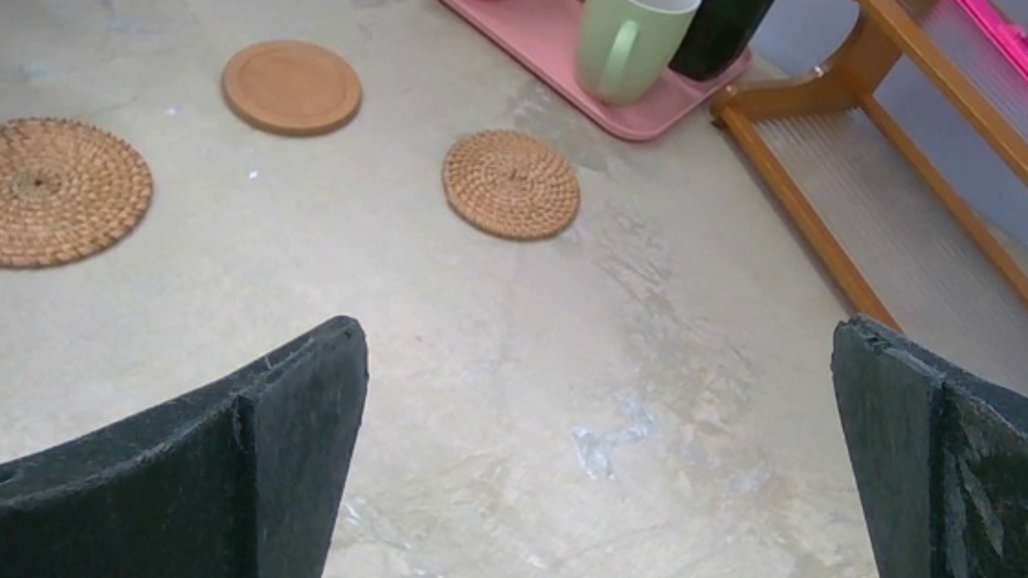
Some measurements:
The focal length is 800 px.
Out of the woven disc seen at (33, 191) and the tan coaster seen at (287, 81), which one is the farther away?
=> The tan coaster is further away.
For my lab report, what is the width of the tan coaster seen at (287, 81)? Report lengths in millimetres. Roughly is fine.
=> That'd be about 89 millimetres.
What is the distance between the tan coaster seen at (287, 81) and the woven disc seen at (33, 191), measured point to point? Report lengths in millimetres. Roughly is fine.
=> roughly 170 millimetres
